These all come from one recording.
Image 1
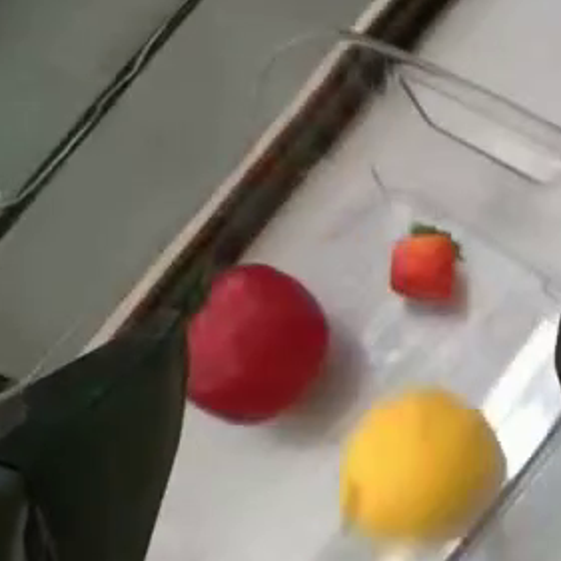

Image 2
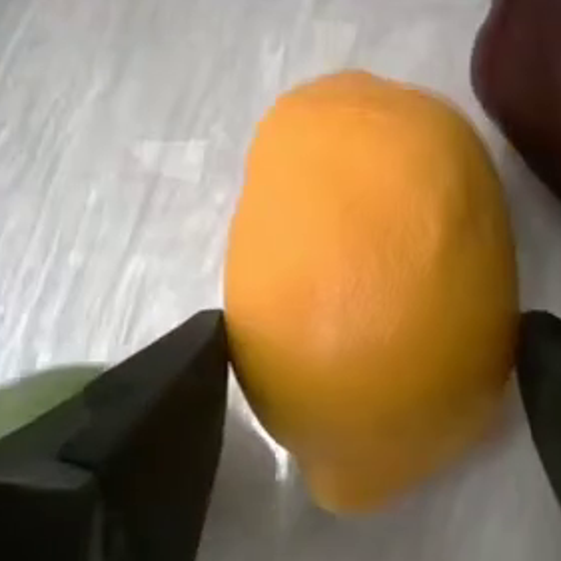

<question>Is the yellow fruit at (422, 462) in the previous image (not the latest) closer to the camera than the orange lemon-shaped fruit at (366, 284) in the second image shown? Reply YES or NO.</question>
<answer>NO.</answer>
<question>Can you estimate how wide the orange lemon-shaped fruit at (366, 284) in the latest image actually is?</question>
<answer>0.046 metres.</answer>
